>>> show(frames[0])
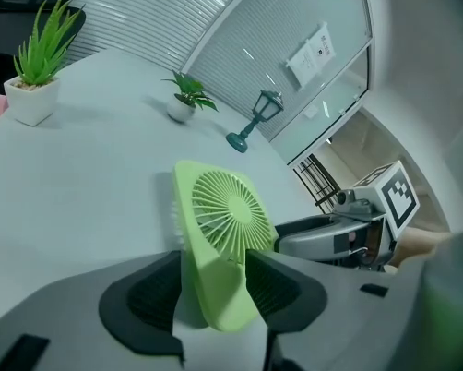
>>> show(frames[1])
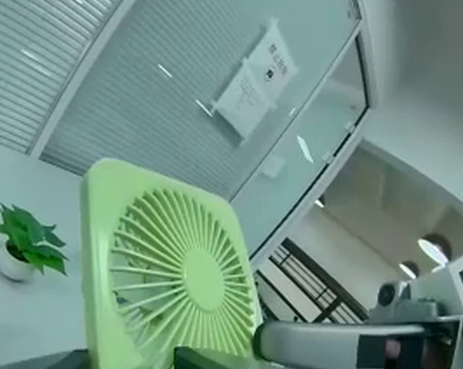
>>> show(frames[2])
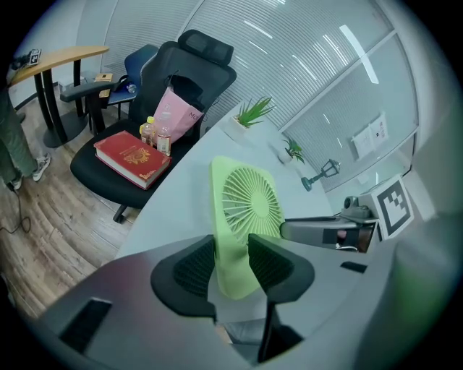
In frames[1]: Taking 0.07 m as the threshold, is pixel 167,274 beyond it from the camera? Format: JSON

{"answer": true}

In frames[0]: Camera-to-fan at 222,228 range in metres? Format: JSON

{"answer_m": 0.110}

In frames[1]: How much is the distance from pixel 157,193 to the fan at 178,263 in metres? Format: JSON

{"answer_m": 0.035}

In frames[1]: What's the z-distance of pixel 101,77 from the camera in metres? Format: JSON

{"answer_m": 0.744}

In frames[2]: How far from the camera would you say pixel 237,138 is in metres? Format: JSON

{"answer_m": 0.268}

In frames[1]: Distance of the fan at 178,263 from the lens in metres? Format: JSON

{"answer_m": 0.119}

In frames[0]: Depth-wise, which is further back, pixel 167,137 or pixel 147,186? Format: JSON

{"answer": "pixel 167,137"}

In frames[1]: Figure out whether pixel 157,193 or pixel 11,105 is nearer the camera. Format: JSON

{"answer": "pixel 157,193"}

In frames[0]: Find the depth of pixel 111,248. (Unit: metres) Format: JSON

{"answer_m": 0.077}

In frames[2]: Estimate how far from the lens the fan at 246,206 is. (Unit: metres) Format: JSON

{"answer_m": 0.134}

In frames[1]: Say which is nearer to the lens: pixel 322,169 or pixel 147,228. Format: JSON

{"answer": "pixel 147,228"}

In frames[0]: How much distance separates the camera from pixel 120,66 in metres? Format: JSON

{"answer_m": 0.261}

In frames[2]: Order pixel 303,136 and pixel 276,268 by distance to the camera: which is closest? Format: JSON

{"answer": "pixel 276,268"}

